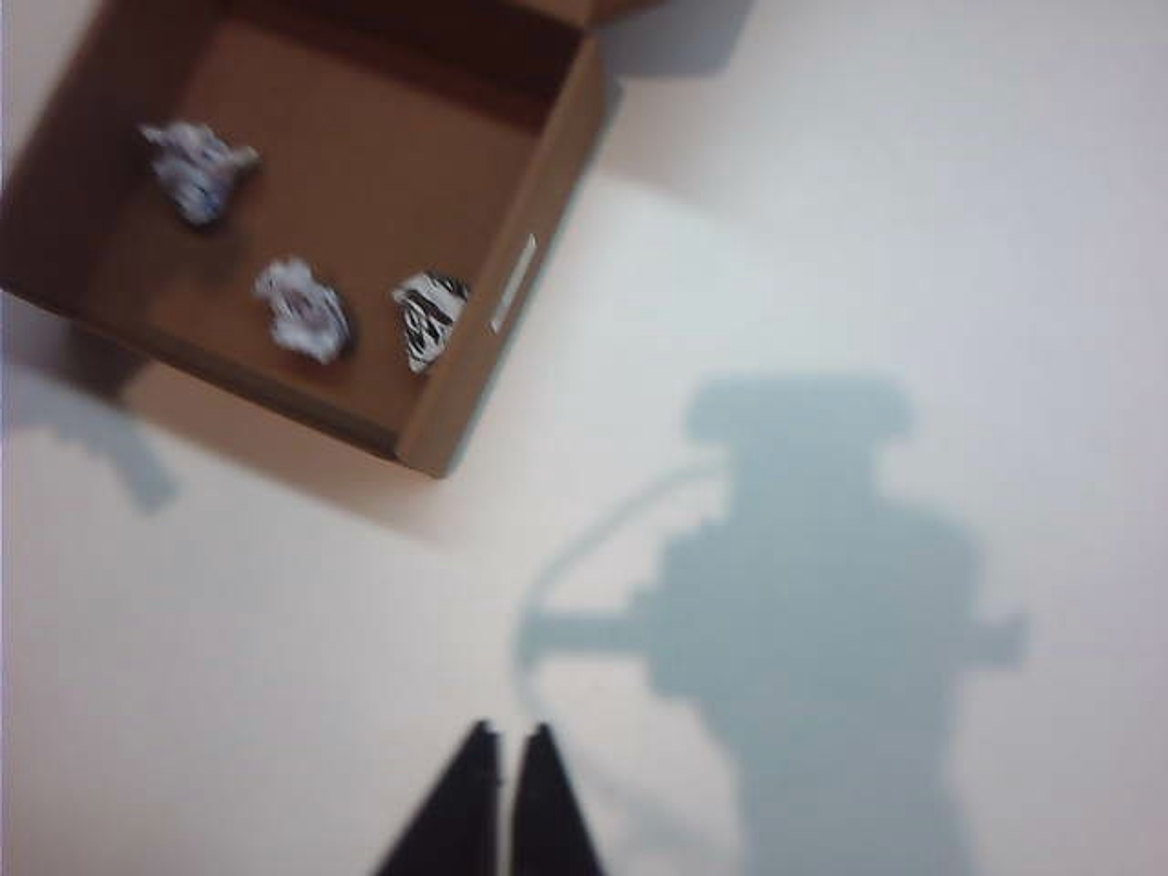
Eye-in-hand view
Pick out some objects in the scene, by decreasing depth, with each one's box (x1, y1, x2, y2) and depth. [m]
1. brown cardboard box: [0, 0, 646, 474], 0.396 m
2. crumpled paper ball: [141, 122, 261, 226], 0.379 m
3. crumpled paper ball: [254, 259, 352, 365], 0.366 m
4. crumpled paper ball: [392, 272, 471, 374], 0.357 m

